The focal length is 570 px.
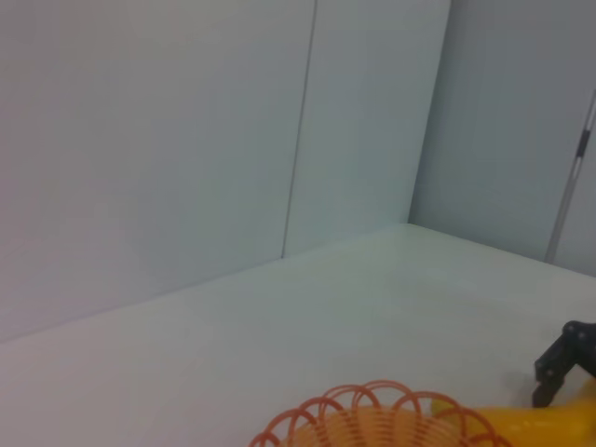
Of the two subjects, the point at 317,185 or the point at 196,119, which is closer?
the point at 196,119

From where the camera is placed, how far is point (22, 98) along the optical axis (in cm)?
41.8

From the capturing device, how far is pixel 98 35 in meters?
0.452

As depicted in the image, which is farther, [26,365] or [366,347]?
[366,347]

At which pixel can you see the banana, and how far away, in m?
(549, 424), 0.419 m

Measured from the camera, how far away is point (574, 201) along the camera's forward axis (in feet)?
2.995

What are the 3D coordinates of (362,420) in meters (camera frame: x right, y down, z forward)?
(0.044, 0.122, 0.357)

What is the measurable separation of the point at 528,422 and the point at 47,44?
0.449 meters

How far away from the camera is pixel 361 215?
0.903m

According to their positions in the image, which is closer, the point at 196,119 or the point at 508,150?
the point at 196,119

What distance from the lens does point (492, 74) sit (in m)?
0.948

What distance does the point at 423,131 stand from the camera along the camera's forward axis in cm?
99.9

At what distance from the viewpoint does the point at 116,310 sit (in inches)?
21.49

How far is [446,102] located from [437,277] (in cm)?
37.4

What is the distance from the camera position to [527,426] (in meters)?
0.417

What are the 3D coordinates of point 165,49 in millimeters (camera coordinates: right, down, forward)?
(-112, -156, 506)

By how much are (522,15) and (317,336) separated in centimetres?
66.5

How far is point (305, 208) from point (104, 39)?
372 millimetres
